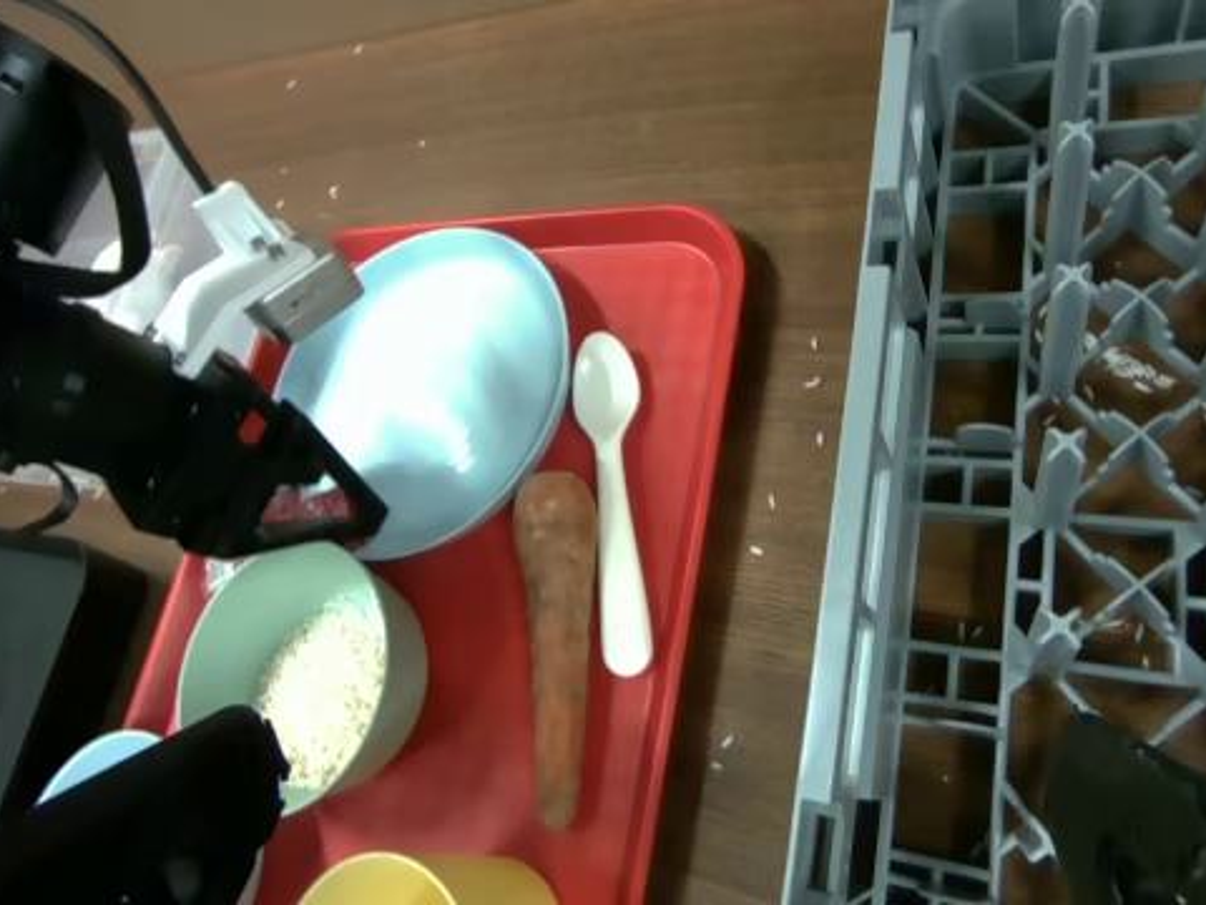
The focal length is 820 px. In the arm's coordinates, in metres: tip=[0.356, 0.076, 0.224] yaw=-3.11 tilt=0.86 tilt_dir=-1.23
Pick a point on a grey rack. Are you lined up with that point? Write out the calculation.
Grey rack: at (1081, 159)
Going straight down, the gripper lands at: (832, 764)
Gap right in the image ≈ 0.091 m
Gap up in the image ≈ 0.182 m
Image right, in the arm's axes = (cos(yaw), sin(yaw)) = (cos(-3.11), sin(-3.11)) = (-1.000, -0.032)
Image up, in the arm's axes = (-sin(yaw), cos(yaw)) = (0.032, -1.000)
Move = gap right × image right + gap up × image up = 0.091 × (-1.000, -0.032) + 0.182 × (0.032, -1.000) = (-0.085, -0.185) m
Target = tip + move = (0.356, 0.076) + (-0.085, -0.185) = (0.271, -0.109) m
Length of the move = √((-0.085)² + (-0.185)²) = 0.204 m
Lined up (within 0.02 m)? 0.204 ≥ 0.02, so no
